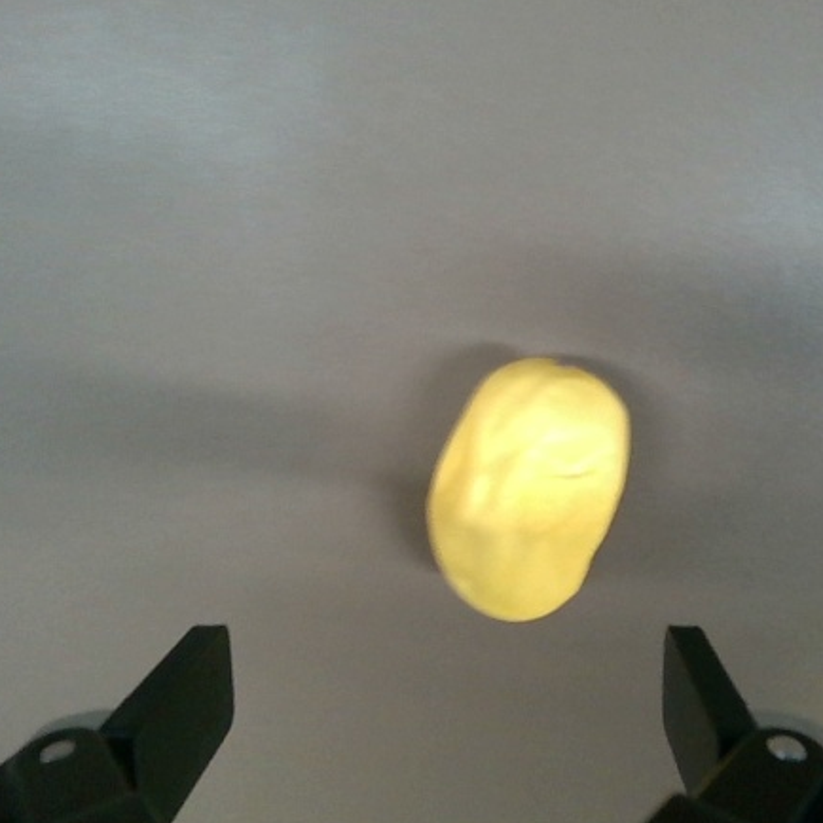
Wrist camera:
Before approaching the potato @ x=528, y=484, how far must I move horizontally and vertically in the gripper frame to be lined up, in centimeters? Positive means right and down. [+2.0, -2.9]
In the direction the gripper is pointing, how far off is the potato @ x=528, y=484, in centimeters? 6.7
